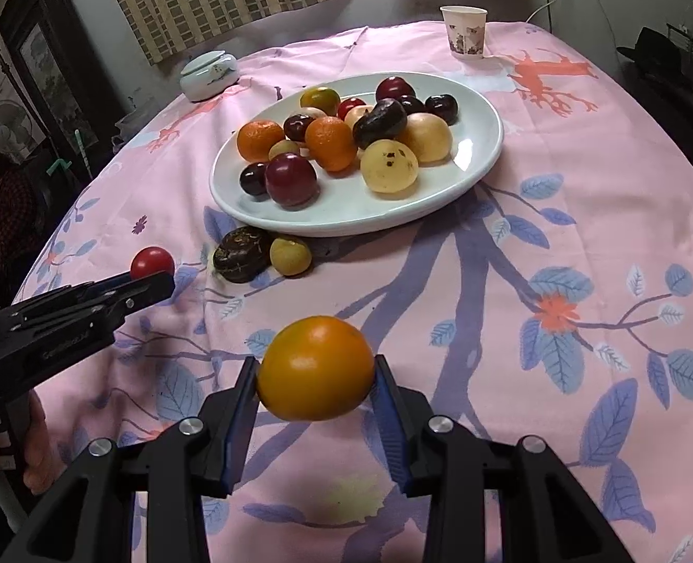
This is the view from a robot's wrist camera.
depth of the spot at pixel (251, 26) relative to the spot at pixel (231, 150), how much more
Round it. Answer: From the camera, the spot at pixel (251, 26) is more distant than the spot at pixel (231, 150) by 66 centimeters.
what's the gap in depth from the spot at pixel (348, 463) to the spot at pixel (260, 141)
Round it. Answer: Along the optical axis, the spot at pixel (260, 141) is offset behind the spot at pixel (348, 463) by 13 centimeters.
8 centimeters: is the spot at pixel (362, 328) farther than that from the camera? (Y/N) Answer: Y
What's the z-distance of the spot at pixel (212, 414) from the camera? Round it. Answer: The spot at pixel (212, 414) appears at a camera distance of 8 centimeters.
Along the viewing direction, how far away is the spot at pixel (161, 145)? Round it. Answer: Along the camera's viewing axis, the spot at pixel (161, 145) is 45 centimeters out.
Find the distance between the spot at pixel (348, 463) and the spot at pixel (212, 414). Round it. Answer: Straight-line distance, the spot at pixel (348, 463) to the spot at pixel (212, 414): 8 centimeters.
